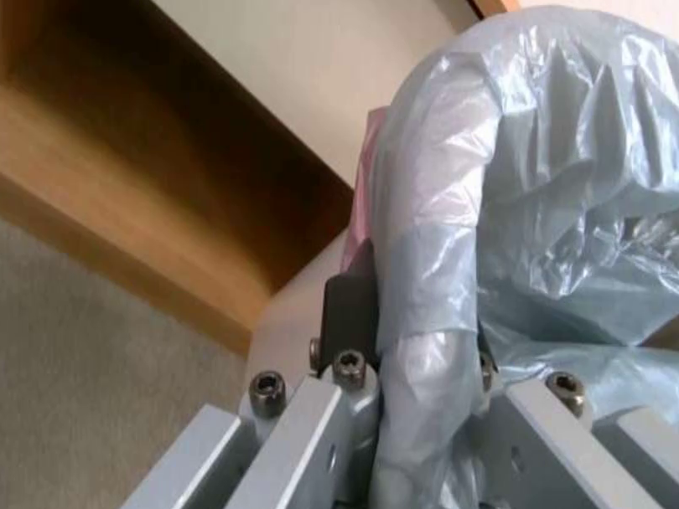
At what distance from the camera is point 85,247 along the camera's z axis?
428 millimetres

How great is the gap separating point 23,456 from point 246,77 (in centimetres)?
30.6

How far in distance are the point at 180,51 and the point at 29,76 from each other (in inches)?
8.31

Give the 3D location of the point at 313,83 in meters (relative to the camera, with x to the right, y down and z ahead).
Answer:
(-0.020, -0.096, 0.306)

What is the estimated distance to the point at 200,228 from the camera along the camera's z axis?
1.648 ft

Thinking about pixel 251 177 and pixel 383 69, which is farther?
pixel 251 177

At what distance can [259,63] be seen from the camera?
0.983 ft

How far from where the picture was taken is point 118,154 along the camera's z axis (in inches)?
18.11

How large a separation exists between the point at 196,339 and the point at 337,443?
460 millimetres

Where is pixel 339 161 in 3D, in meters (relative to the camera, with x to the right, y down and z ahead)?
(0.000, -0.059, 0.346)

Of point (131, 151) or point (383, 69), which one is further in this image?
point (131, 151)

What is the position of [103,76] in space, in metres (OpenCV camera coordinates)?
(-0.278, -0.157, 0.487)

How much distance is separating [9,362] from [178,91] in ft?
1.040

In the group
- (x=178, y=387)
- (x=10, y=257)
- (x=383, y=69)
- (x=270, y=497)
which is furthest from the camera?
(x=178, y=387)

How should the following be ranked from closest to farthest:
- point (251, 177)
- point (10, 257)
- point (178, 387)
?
point (10, 257)
point (178, 387)
point (251, 177)

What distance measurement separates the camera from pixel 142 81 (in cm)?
52.6

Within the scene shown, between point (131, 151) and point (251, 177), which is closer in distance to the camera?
point (131, 151)

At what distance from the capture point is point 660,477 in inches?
2.76

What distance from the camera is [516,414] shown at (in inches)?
3.23

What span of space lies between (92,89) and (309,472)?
0.509 metres

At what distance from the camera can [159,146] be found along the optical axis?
1.657 ft

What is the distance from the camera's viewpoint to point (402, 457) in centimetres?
9.2

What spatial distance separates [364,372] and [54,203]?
40.6 cm
